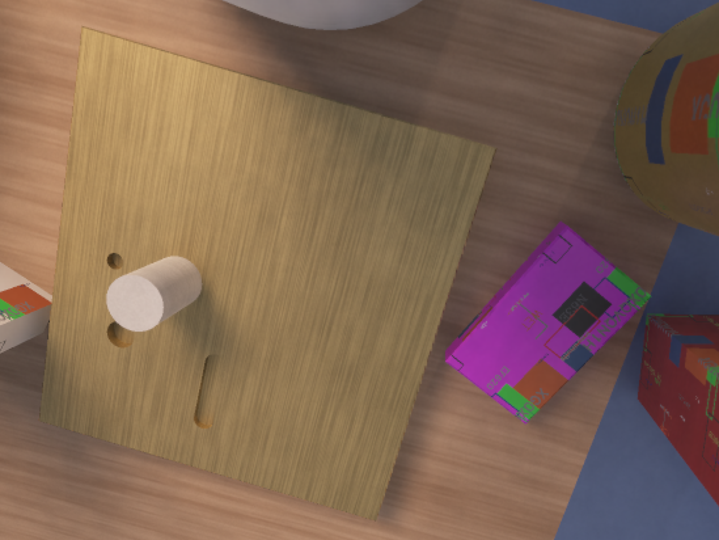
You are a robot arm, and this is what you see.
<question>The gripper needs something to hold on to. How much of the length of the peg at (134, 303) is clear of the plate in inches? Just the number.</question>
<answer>1</answer>
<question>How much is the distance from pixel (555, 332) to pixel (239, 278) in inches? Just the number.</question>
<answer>4</answer>
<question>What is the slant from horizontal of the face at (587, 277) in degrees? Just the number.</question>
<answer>0</answer>
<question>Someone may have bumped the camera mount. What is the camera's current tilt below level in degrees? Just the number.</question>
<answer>75</answer>
